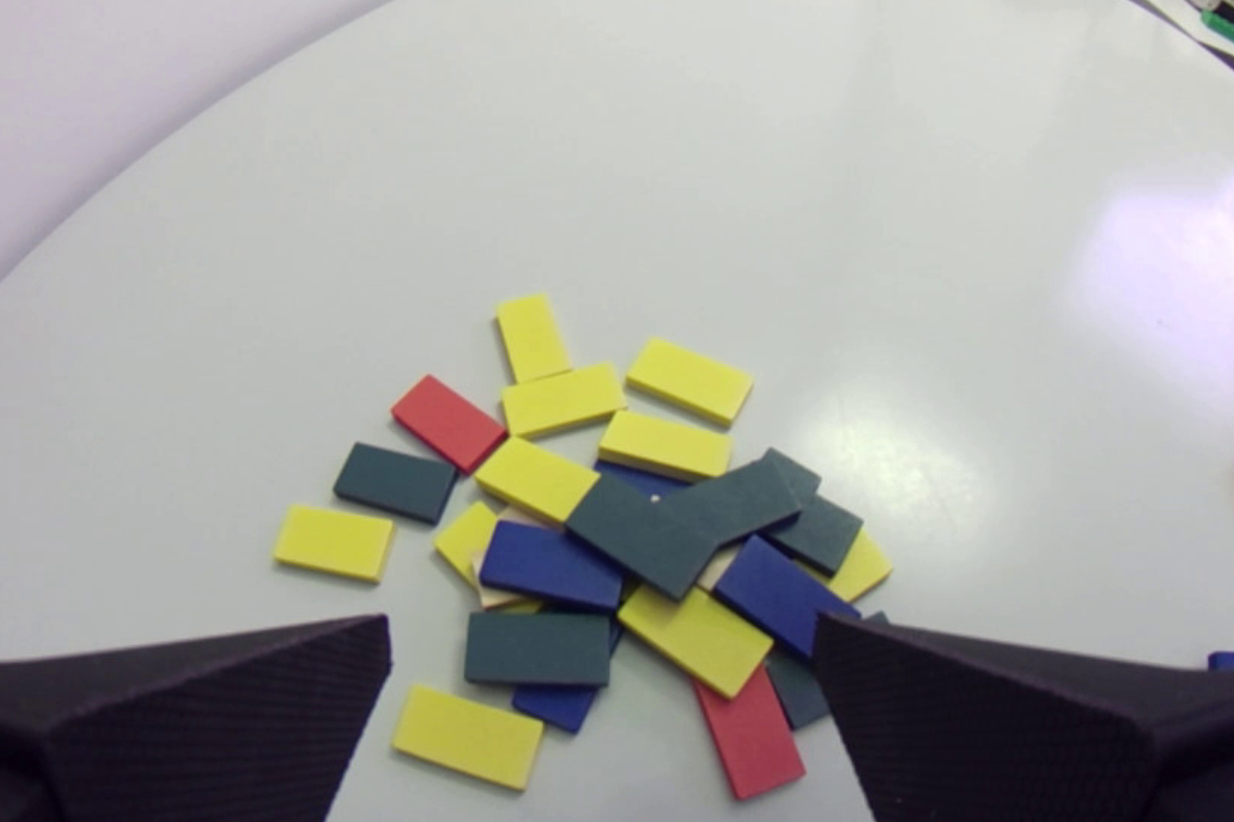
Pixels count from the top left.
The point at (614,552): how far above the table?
~20 millimeters
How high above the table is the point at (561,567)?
~15 millimeters
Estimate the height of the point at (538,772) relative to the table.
~0 millimeters
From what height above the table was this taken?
~204 millimeters
